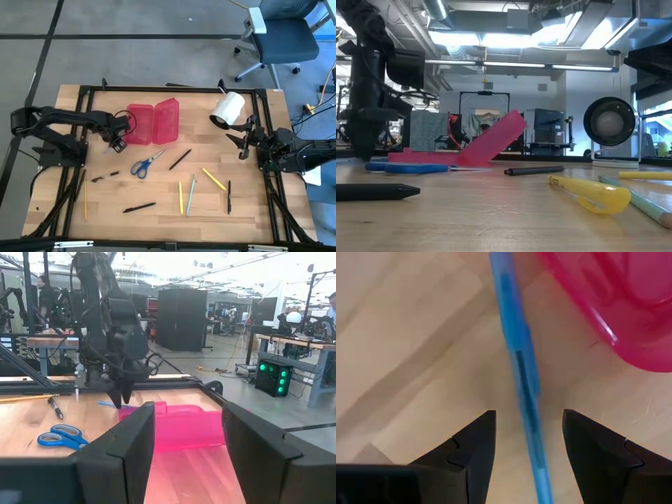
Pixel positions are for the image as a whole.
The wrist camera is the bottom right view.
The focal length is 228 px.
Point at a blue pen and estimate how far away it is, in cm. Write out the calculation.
Pixel: (520, 372)
Edges: (514, 379), (537, 374)
Size in the image = √((537 - 514)² + (379 - 374)²) = 24 px
Physical size ≈ 1.1 cm
Distance = focal length · physical size / size in the image = 228 · 1.1 / 24 = 10.5 cm
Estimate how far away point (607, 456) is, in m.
0.063
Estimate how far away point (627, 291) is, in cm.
9.6
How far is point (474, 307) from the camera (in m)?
0.102
